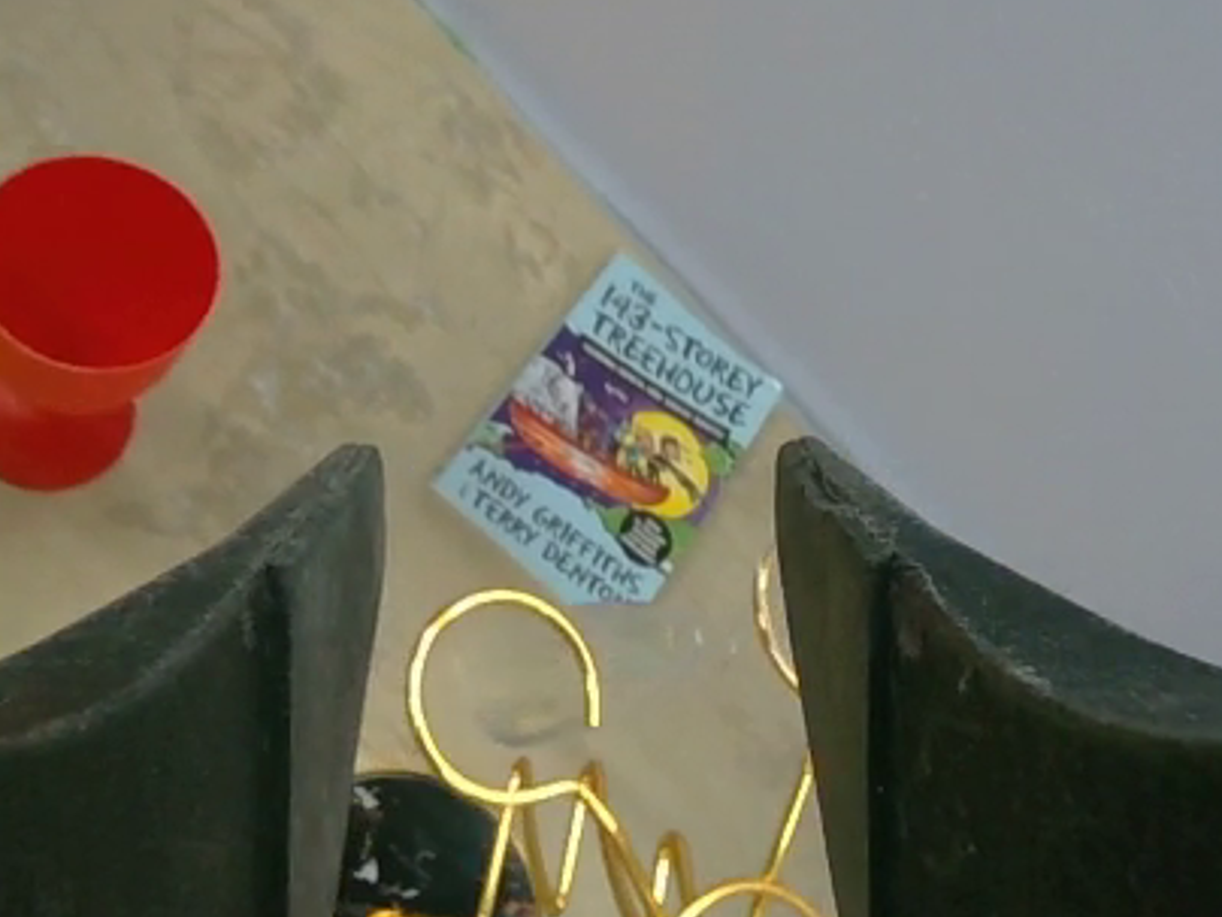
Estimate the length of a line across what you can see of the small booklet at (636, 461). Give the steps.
True size ≈ 12.9 cm
Opposite edges: (525, 371), (703, 516)
Apparent size = √((703 - 525)² + (516 - 371)²) = 230 px
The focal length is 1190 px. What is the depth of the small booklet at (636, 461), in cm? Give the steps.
Depth = focal length × true size / apparent size = 1190 × 12.9 / 230 = 66.7 cm
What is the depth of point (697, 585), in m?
0.68
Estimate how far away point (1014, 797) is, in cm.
6.8
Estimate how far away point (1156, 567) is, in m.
0.70
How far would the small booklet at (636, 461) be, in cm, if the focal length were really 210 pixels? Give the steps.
Depth = focal length × true size / apparent size = 210 × 12.9 / 230 = 11.8 cm
